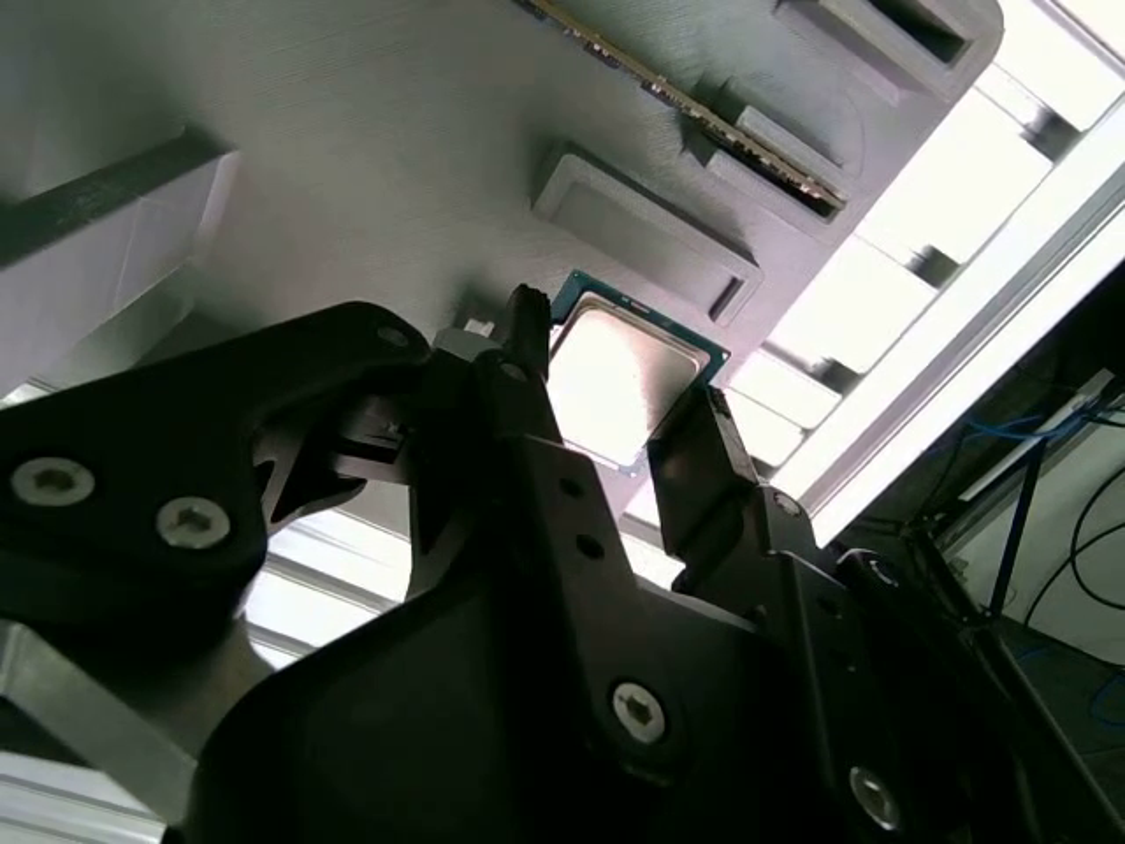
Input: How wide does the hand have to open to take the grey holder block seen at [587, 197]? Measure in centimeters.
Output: around 1.7 cm
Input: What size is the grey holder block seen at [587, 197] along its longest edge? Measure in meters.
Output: around 0.058 m
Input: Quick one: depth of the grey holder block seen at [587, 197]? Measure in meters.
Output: around 0.162 m
